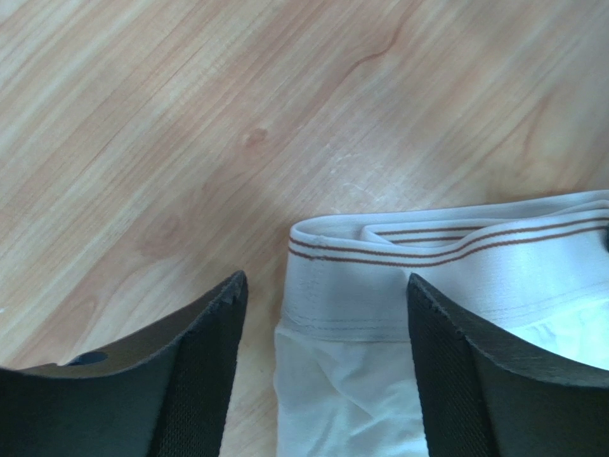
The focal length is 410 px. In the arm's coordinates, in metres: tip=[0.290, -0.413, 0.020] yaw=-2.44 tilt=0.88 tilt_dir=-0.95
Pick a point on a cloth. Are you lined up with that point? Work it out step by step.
Cloth: at (515, 259)
Where the gripper would land if lowered vertically: (326, 284)
Gap right in the picture ≈ 0.070 m
Gap up in the picture ≈ 0.010 m
Picture right, in the arm's axes = (cos(yaw), sin(yaw)) = (cos(-2.44), sin(-2.44)) = (-0.764, -0.645)
Picture up, in the arm's axes = (-sin(yaw), cos(yaw)) = (0.645, -0.764)
Move = gap right × picture right + gap up × picture up = 0.070 × (-0.764, -0.645) + 0.010 × (0.645, -0.764) = (-0.047, -0.053) m
New position = tip + move = (0.290, -0.413) + (-0.047, -0.053) = (0.243, -0.466) m
Length of the move = √((-0.047)² + (-0.053)²) = 0.071 m
Lined up (within 0.02 m)? 0.071 ≥ 0.02, so no
